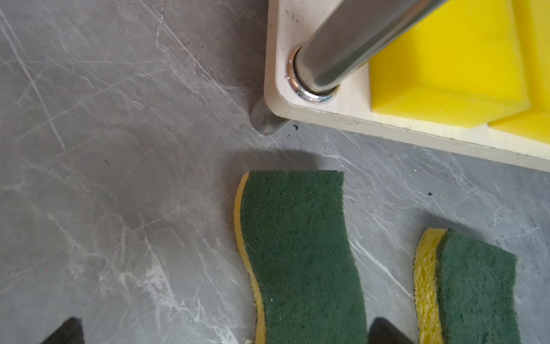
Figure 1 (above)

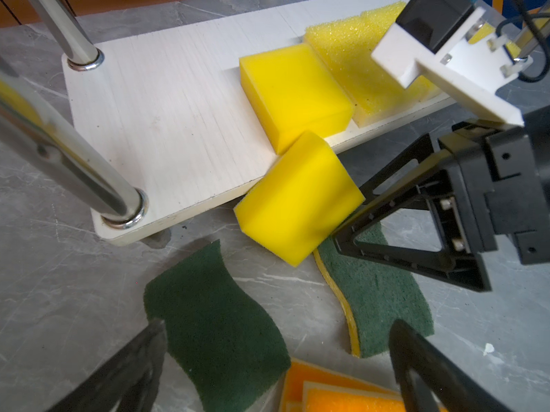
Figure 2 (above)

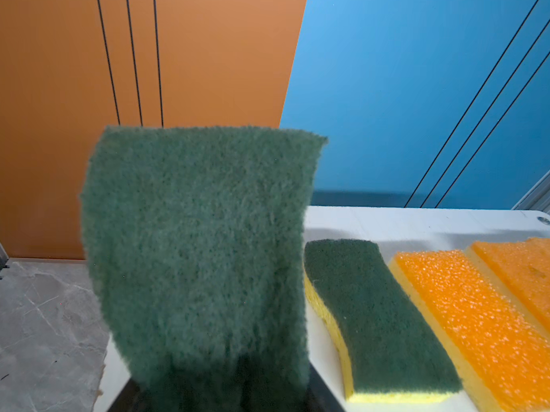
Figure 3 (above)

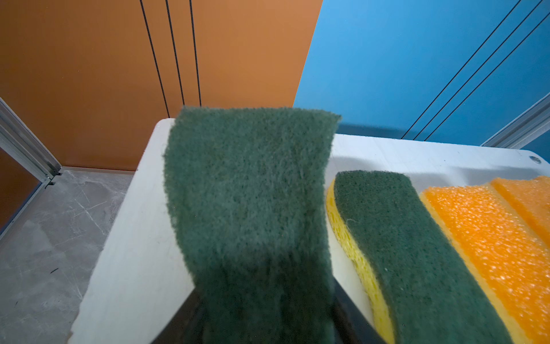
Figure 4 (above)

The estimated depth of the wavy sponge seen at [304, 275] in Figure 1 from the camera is 180 mm.
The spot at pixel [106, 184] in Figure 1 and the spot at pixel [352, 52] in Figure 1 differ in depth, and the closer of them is the spot at pixel [352, 52] in Figure 1.
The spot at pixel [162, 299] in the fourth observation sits 104 mm from the camera.
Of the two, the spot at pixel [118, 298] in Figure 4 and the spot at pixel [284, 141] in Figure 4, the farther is the spot at pixel [118, 298] in Figure 4.
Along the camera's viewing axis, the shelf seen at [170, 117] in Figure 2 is 202 mm out.
